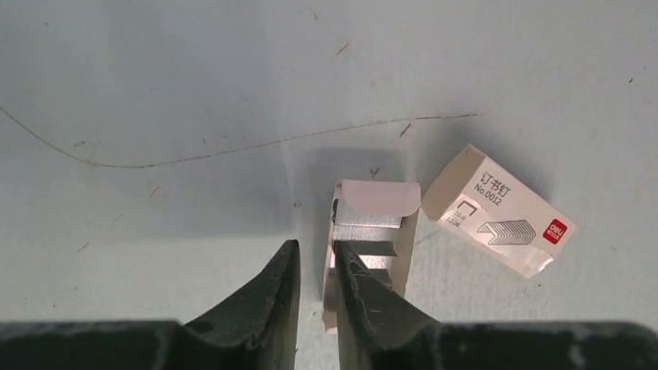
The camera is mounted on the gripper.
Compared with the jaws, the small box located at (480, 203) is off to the right.
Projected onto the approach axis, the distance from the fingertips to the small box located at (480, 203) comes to 1.0 cm.
